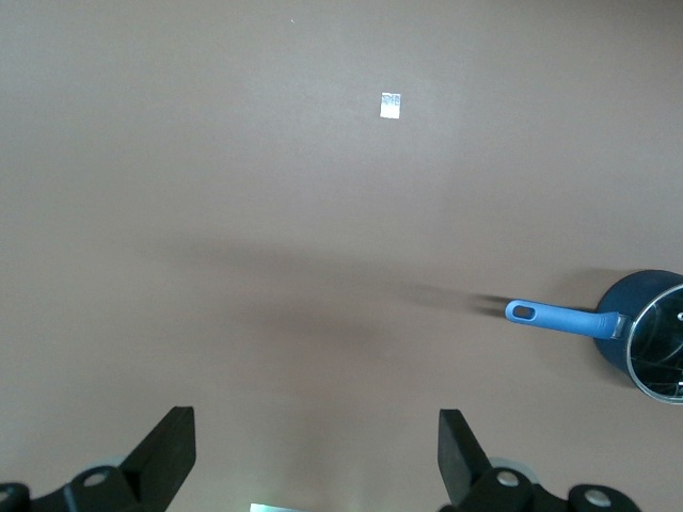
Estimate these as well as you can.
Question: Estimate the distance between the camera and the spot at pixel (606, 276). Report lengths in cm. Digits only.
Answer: 59.1

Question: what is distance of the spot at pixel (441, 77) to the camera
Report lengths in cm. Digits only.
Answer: 52.8

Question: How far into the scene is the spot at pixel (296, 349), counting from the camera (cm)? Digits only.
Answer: 61.0

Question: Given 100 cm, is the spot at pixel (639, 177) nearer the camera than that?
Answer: yes

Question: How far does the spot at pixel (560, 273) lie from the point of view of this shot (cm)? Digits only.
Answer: 58.9

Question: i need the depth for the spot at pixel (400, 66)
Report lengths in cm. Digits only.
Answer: 52.5

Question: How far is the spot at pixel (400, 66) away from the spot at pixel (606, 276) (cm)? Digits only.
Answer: 41.4

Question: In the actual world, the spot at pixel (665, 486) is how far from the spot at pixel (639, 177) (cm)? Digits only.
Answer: 51.0

